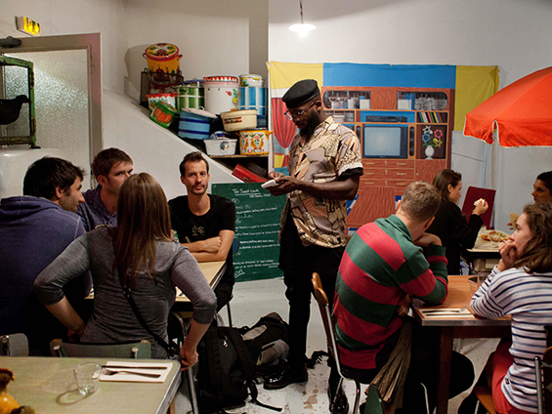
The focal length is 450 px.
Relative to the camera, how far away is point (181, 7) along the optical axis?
19.3 feet

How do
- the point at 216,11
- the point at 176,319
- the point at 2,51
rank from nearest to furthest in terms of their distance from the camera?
1. the point at 176,319
2. the point at 2,51
3. the point at 216,11

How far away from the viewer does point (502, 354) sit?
1.88 meters

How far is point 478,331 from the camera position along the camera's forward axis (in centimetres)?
206

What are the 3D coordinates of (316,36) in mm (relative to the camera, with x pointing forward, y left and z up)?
(4903, -443, 1878)

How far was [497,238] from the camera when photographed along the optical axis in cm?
356

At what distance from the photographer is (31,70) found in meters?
3.21

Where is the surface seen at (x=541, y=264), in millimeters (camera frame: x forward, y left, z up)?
(1689, -1031, -222)

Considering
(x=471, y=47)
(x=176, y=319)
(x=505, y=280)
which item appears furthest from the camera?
(x=471, y=47)

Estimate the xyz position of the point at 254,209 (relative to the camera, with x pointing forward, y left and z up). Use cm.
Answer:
(504, 24, -3)

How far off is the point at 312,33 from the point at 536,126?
3.19 m

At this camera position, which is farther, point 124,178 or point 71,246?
point 124,178

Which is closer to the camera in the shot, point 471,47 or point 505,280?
point 505,280

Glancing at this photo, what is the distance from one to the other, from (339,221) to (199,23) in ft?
14.1

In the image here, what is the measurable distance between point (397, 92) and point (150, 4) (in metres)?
3.45

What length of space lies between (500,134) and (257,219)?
3081 mm

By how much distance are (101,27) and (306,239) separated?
432 centimetres

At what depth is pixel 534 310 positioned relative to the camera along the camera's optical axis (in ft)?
5.49

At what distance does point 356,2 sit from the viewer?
4.88m

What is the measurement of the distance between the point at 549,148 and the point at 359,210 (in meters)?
2.43

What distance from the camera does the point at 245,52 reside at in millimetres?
5913

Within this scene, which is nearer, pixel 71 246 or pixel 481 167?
pixel 71 246

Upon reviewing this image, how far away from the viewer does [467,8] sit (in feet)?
16.0
